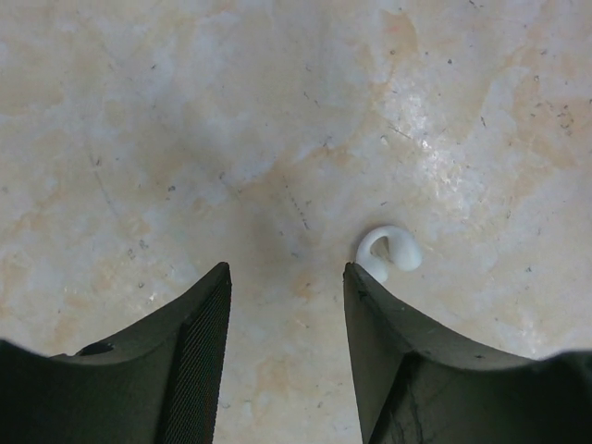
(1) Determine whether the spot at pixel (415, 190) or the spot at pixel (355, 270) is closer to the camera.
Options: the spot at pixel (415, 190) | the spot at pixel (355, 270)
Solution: the spot at pixel (355, 270)
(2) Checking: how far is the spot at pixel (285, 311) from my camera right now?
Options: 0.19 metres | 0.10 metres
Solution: 0.19 metres
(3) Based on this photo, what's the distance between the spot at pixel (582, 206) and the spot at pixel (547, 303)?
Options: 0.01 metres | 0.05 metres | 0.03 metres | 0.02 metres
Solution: 0.05 metres
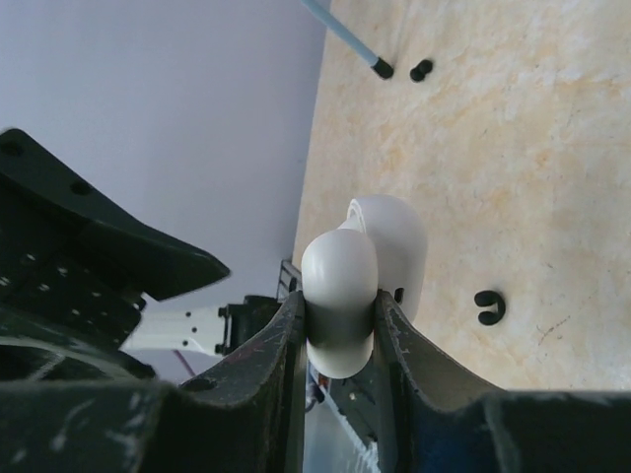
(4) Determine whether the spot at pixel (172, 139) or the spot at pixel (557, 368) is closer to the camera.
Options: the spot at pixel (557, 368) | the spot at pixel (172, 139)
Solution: the spot at pixel (557, 368)
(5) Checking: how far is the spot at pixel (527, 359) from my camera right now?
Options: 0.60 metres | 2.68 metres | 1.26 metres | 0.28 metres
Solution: 0.28 metres
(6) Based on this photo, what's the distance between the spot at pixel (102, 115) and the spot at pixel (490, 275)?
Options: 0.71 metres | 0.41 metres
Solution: 0.71 metres
